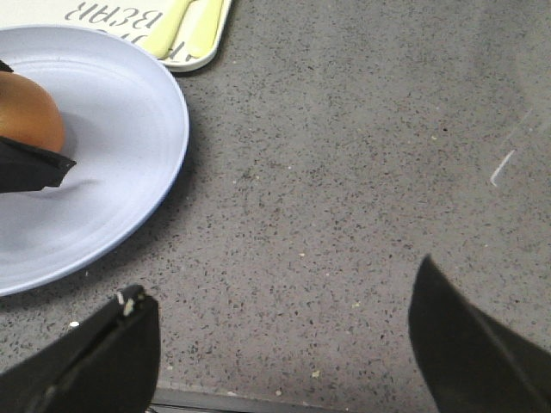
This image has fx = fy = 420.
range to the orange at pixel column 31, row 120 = 254 mm.
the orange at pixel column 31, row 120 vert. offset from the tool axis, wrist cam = Up 24 mm.
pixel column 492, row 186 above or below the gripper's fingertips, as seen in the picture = Above.
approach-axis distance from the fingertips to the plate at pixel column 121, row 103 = 237 mm.
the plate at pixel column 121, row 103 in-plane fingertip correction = Left 122 mm, up 22 mm.
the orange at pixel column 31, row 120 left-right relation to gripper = Left.
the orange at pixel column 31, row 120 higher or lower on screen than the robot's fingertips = Higher.
